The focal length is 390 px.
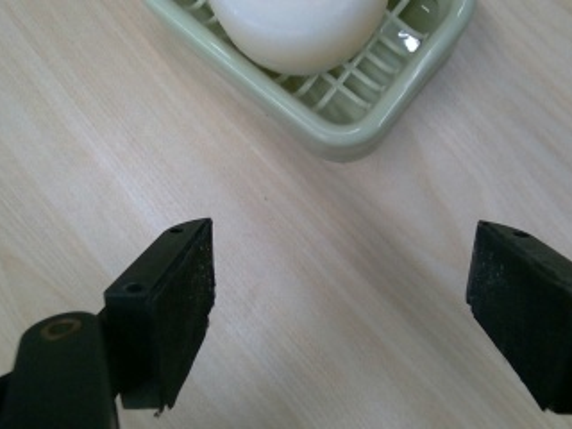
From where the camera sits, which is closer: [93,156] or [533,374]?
[533,374]

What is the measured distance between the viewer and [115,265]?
0.623 feet

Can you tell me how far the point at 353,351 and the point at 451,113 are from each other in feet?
0.380

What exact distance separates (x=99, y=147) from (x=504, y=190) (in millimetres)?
189

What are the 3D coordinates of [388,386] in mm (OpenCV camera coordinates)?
(47, 78, 174)

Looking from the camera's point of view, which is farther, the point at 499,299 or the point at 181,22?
the point at 181,22

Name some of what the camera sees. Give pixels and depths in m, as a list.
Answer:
- soap dish (340,134): 0.144 m
- soap bar (297,31): 0.126 m

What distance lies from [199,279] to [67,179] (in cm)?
13.7

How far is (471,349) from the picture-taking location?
17.0 cm

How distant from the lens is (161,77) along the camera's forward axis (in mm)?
185

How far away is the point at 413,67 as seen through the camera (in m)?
0.139

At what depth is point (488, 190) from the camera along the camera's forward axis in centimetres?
16.8

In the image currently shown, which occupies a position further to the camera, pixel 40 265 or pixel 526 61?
pixel 40 265

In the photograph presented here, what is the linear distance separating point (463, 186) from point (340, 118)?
6.3cm

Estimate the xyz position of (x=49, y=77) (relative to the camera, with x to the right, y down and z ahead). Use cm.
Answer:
(-11.4, -6.6, 19.2)

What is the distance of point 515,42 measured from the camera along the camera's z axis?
0.538 feet

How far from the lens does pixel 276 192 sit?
179mm

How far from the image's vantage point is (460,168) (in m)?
0.169
